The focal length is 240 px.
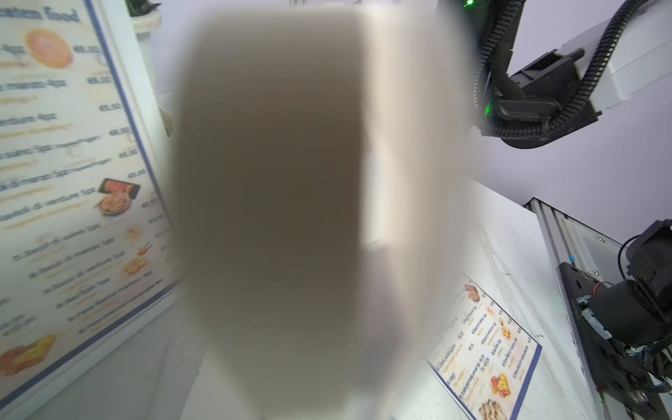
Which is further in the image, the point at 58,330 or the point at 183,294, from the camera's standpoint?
the point at 183,294

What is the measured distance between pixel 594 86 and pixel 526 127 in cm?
4.9

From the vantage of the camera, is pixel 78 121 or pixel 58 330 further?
pixel 58 330

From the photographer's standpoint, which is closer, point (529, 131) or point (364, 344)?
point (364, 344)

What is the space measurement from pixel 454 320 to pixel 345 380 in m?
0.184

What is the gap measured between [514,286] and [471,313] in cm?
11.0

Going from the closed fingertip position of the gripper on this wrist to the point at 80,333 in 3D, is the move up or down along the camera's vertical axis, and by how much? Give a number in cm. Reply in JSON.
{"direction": "down", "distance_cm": 2.4}

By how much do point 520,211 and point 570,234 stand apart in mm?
106

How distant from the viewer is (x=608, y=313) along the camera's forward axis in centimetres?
29.6

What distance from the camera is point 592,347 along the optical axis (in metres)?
0.286

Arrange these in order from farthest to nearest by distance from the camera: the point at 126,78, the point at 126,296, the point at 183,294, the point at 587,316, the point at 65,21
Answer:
1. the point at 587,316
2. the point at 183,294
3. the point at 126,296
4. the point at 126,78
5. the point at 65,21

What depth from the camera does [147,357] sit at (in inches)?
6.75

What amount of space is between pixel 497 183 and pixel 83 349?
2.426ft

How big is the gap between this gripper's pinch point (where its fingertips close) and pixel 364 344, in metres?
0.095

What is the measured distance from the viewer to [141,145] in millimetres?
144

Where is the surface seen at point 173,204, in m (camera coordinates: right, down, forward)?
(-0.113, -0.002, 0.170)

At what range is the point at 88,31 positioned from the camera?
0.111 metres

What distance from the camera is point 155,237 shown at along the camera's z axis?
0.552 feet

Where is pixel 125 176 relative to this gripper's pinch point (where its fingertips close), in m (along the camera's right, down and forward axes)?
(-0.124, -0.068, 0.047)

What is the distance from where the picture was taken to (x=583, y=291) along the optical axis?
14.23 inches

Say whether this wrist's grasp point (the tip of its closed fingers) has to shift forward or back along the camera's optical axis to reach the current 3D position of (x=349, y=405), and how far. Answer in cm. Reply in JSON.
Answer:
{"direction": "back", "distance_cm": 3.6}

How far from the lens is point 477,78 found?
22.9cm

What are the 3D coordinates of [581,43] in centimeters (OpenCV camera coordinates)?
(22.1, -13.5, 20.7)

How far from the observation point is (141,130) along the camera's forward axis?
5.55 inches

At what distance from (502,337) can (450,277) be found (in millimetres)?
77

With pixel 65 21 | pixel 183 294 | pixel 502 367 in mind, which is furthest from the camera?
pixel 502 367

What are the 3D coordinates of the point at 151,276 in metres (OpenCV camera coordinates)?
(-0.133, 0.049, 0.175)
